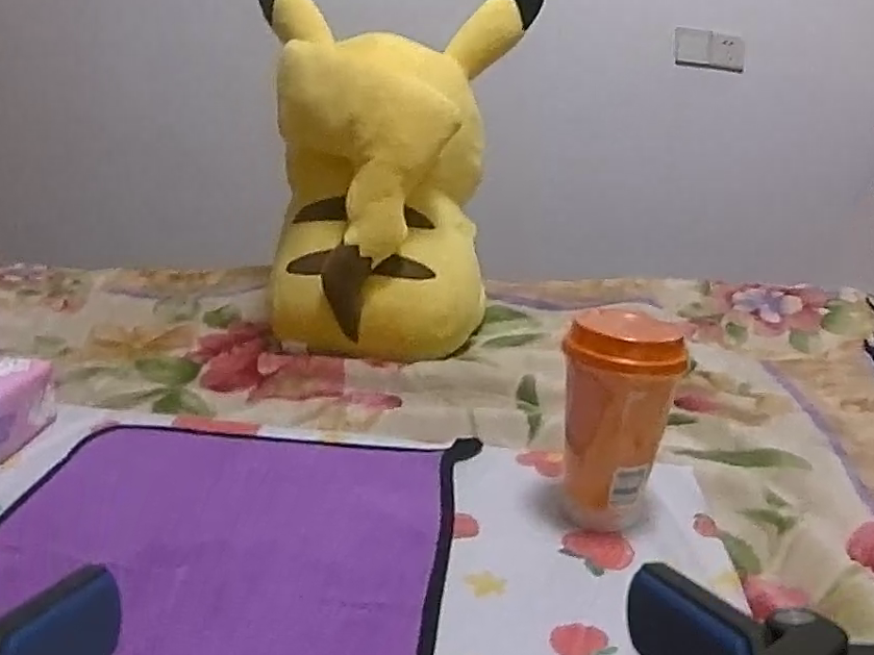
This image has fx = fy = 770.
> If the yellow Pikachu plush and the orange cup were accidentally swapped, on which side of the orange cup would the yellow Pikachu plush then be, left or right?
Right.
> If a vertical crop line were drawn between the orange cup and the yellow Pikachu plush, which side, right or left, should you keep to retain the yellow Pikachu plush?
Left.
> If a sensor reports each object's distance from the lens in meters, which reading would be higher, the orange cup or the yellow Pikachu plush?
The yellow Pikachu plush.
